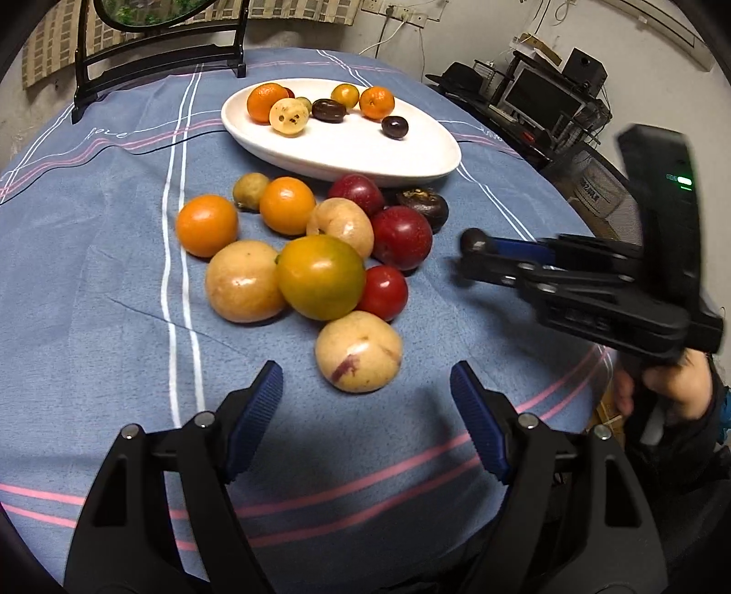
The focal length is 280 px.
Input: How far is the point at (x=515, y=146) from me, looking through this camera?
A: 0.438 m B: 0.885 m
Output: B
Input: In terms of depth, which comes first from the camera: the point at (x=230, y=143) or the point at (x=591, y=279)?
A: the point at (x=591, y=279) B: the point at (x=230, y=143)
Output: A
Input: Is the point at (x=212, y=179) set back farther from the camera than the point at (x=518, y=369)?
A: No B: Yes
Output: B
